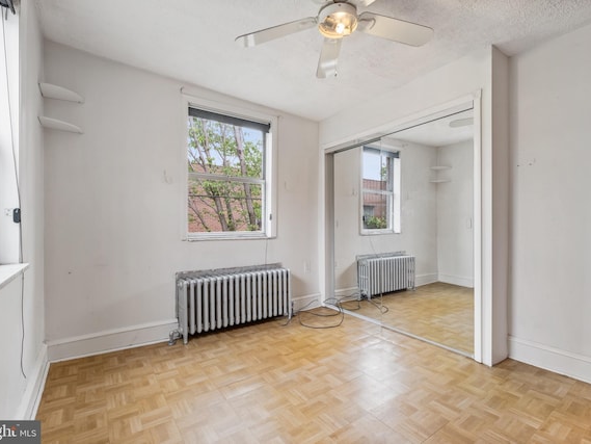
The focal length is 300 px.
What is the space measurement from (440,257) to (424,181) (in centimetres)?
87

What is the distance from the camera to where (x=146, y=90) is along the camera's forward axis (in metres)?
2.89

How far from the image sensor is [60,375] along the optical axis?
2245 millimetres

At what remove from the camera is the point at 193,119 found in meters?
3.27

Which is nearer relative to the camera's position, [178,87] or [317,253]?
[178,87]

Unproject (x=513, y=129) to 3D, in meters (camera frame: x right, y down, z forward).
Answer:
(1.82, -0.77, 2.49)

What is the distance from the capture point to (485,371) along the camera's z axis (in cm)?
227

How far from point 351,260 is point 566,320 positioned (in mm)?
2308

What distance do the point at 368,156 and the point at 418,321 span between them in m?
2.08

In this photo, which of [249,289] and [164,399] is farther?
[249,289]

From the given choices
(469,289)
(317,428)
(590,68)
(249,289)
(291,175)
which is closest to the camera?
(317,428)

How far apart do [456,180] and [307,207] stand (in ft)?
5.88

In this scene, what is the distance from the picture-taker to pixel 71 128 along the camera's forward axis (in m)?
2.43

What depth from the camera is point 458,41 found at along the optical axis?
2308mm

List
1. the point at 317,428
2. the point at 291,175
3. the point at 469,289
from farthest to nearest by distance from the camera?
the point at 291,175
the point at 469,289
the point at 317,428

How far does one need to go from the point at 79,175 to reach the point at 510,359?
392cm

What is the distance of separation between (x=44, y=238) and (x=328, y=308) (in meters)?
3.08

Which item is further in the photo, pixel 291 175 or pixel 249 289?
pixel 291 175

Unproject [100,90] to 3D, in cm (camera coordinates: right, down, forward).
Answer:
(-170, -114, 267)

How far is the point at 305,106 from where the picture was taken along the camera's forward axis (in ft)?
11.9

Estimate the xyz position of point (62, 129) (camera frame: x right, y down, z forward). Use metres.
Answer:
(-1.86, -0.74, 2.45)

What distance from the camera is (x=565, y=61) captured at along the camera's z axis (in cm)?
222

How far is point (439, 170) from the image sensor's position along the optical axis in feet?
10.5
